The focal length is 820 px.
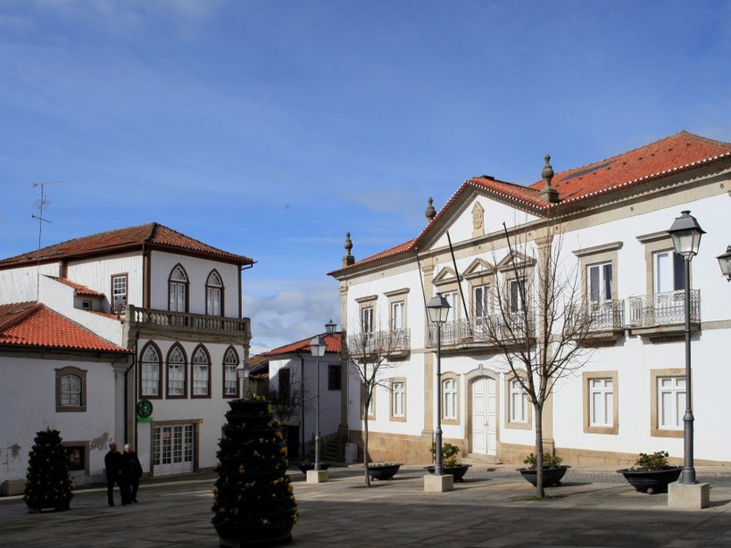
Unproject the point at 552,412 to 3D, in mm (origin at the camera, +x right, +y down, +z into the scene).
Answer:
(5854, 4355, 25668)

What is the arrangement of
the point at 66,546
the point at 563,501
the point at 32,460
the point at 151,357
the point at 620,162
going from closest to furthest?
the point at 66,546
the point at 563,501
the point at 32,460
the point at 620,162
the point at 151,357

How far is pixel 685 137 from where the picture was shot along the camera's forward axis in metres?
25.7

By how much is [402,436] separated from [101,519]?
57.1 feet

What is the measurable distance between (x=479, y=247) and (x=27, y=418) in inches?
649

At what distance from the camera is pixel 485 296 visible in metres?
28.6

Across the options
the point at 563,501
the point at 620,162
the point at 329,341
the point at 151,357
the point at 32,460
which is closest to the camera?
the point at 563,501

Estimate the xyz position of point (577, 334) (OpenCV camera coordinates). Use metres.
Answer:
(4.98, 1.42, 19.22)

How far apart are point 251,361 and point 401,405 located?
19451mm

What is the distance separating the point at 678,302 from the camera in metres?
21.3

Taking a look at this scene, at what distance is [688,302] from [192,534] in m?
9.13

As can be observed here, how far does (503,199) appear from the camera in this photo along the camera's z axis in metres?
27.6

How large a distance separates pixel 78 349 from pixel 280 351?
16.1 meters

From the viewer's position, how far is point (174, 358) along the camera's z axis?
33973 mm

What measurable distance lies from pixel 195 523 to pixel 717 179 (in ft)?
48.6

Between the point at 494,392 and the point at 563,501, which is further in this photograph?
the point at 494,392

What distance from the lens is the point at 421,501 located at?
17.4m

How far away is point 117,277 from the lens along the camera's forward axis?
34385 mm

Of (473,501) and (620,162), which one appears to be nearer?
(473,501)

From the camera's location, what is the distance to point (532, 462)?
18367 mm

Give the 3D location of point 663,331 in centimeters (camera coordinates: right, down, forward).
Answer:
(786, 152, 2150)

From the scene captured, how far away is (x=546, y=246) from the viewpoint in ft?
81.1

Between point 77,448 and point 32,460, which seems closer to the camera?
point 32,460
